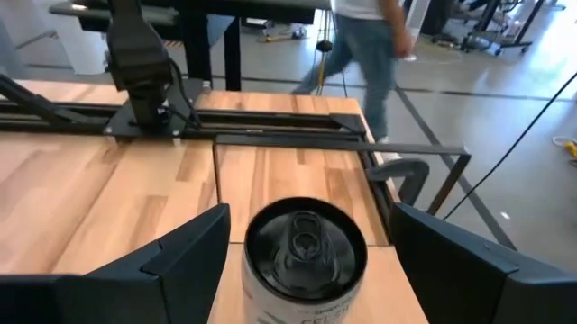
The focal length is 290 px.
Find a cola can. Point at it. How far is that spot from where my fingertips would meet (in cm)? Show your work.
Where the fingertips would meet: at (314, 213), depth ≈ 10.9 cm
Cola can: at (305, 246), depth ≈ 13.0 cm
Forward = object depth - fingertip depth = 13.0 - 10.9 = 2.1 cm
Right of the fingertips ≈ -0.2 cm
Down from the fingertips ≈ 1.8 cm
Straight-line distance = √(forward² + right² + down²) = √(2.1² + (-0.2)² + 1.8²) = 2.8 cm
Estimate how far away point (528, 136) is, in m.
2.258
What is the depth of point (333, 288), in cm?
12.0
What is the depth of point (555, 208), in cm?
166.8
